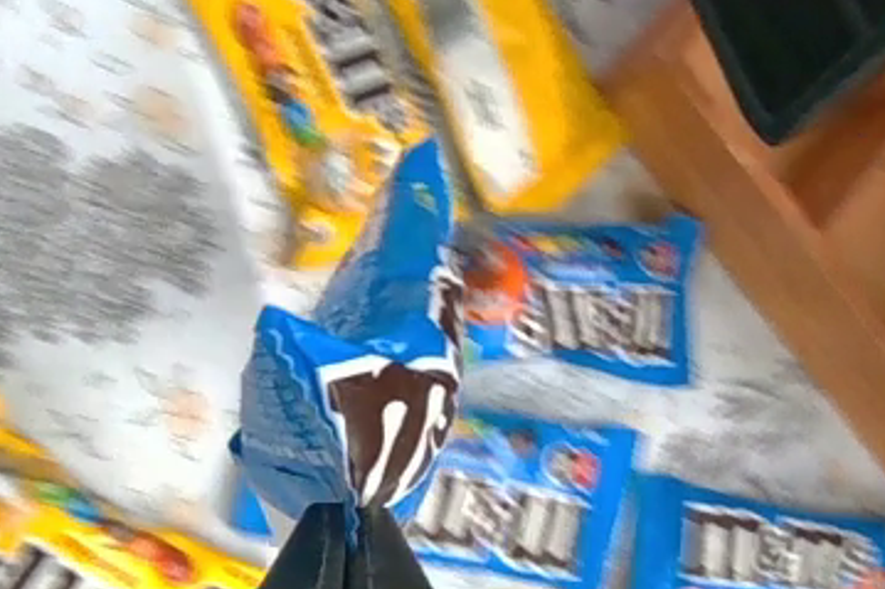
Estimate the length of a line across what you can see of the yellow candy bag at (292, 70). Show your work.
Actual size ≈ 5.4 cm
Endpoints: (239, 91), (391, 32)
Size in pixels = √((391 - 239)² + (91 - 32)²) = 163 px
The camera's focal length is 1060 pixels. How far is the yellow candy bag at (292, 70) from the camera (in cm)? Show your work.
Depth = focal length · actual size / size in pixels = 1060 · 5.4 / 163 = 35.1 cm
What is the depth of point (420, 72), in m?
0.35
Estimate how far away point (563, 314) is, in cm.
34.6
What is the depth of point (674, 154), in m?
0.38
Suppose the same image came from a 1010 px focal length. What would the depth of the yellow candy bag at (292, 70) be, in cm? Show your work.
Depth = focal length · actual size / size in pixels = 1010 · 5.4 / 163 = 33.5 cm
